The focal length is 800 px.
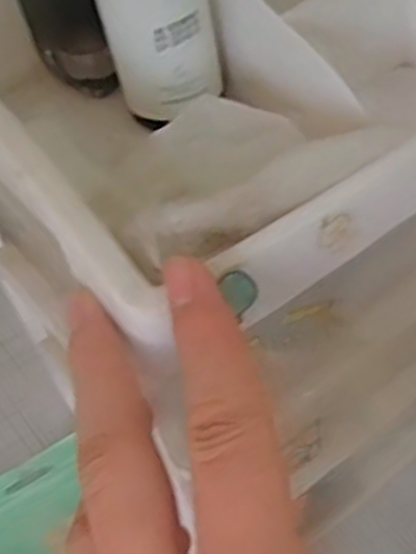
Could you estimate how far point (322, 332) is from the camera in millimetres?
289

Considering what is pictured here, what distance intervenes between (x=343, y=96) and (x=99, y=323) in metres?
0.11

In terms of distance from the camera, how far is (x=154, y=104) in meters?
0.30

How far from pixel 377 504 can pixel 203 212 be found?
24.3 centimetres

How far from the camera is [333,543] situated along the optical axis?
1.283 feet

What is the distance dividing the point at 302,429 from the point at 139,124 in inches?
5.32

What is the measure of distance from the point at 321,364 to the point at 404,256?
0.05 metres

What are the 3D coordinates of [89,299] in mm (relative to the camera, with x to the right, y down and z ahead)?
(-33, 7, 234)

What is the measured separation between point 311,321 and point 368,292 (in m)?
0.03

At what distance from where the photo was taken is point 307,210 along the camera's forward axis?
0.24m

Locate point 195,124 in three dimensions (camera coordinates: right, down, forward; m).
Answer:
(-0.004, -0.049, 0.264)

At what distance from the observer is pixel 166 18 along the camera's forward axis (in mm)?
269

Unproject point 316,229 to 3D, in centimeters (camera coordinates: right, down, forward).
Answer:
(3.3, -1.4, 24.0)

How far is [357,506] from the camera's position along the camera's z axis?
402mm

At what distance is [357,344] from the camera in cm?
30.7

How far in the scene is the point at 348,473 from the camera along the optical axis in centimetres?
41.0

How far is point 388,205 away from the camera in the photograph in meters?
0.26

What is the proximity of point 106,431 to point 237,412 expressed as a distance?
0.03m
